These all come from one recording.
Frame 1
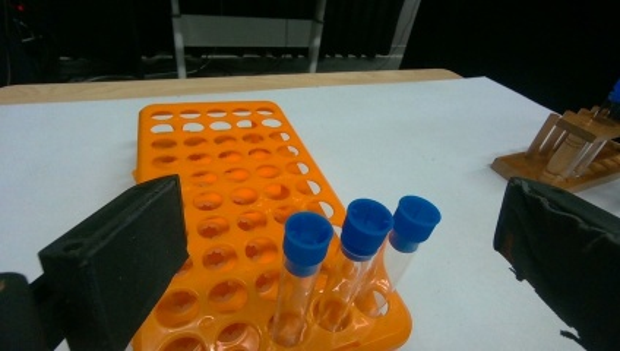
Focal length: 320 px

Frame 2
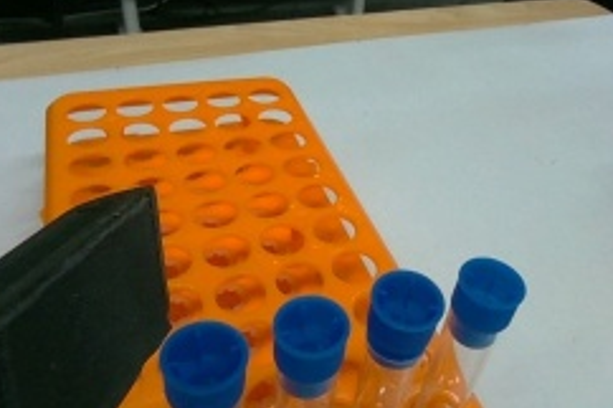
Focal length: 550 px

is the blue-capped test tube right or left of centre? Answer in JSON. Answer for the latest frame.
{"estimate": "right"}
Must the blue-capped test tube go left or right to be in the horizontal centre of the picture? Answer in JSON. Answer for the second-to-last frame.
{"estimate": "left"}
